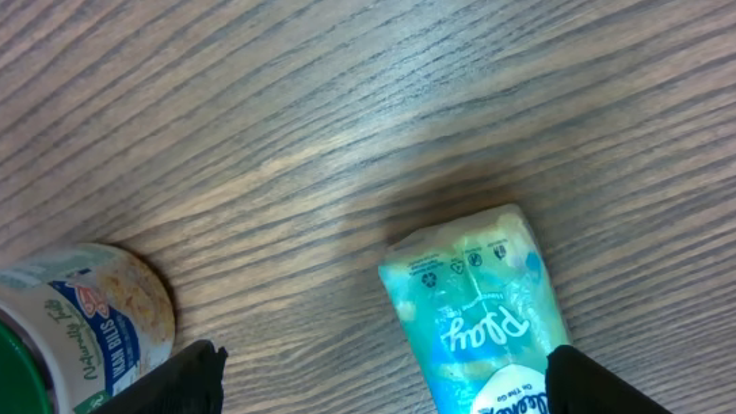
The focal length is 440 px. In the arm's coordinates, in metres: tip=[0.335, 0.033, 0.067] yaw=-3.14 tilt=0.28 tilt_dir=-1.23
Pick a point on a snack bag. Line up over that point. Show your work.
Snack bag: pixel (464, 273)
Spot straight below the gripper: (409, 290)
Offset right in the picture ≈ 0.017 m
Offset up in the picture ≈ 0.006 m
Picture right, in the arm's axes = (cos(yaw), sin(yaw)) = (cos(-3.14), sin(-3.14)) = (-1.000, -0.002)
Picture up, in the arm's axes = (-sin(yaw), cos(yaw)) = (0.002, -1.000)
Move = offset right * picture right + offset up * picture up = 0.017 * (-1.000, -0.002) + 0.006 * (0.002, -1.000) = (-0.017, -0.006) m
Target = tip + move = (0.335, 0.033) + (-0.017, -0.006) = (0.318, 0.027) m
Length of the move = sqrt((-0.017)^2 + (-0.006)^2) = 0.018 m
Lined up already (within 0.02 m)? 0.018 < 0.02, so yes
